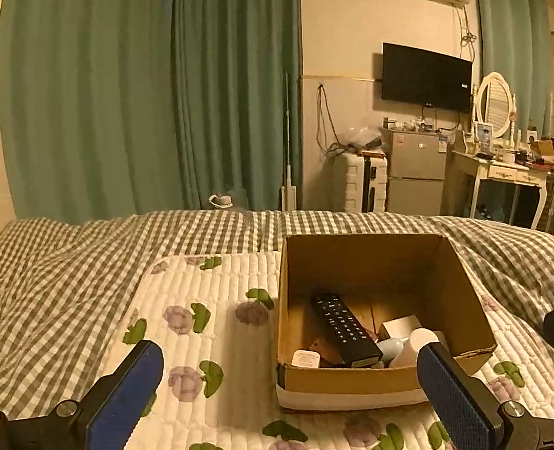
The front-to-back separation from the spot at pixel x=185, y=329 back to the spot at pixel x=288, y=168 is one thousand nine hundred eighteen millimetres.
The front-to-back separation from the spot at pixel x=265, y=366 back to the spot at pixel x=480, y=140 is one thousand four hundred forty-seven millimetres.
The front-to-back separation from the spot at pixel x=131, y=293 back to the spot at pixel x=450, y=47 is one thousand four hundred three millimetres.
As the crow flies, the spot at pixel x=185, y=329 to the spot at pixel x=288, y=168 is two thousand five millimetres.
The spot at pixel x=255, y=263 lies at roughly five hundred two millimetres from the camera.
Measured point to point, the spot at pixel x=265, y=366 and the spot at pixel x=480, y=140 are two thousand one hundred eighty-nine millimetres apart.
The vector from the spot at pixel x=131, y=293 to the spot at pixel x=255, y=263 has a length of two hundred four millimetres.
